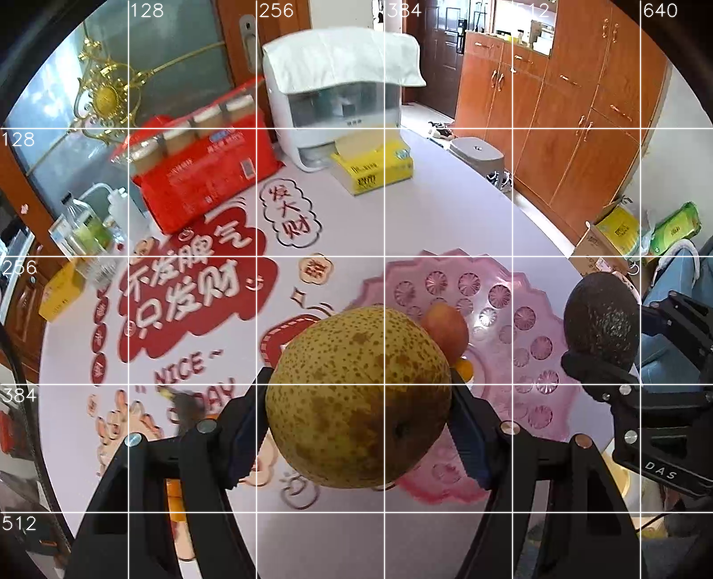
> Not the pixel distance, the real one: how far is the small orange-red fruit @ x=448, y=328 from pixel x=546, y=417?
15.3 cm
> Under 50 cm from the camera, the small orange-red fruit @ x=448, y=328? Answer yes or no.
yes
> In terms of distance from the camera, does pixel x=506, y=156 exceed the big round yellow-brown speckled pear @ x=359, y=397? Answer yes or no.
yes
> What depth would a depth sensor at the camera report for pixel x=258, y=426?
8.1 cm
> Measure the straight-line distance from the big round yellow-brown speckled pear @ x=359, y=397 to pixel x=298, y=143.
50.8 cm
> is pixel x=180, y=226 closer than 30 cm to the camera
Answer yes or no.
no
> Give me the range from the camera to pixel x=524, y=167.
144.5 cm
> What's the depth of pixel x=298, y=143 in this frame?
44.7 cm
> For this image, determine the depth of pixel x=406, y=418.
7.5 cm
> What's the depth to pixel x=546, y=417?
22.2 cm
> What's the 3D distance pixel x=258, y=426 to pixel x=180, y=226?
52.5 cm
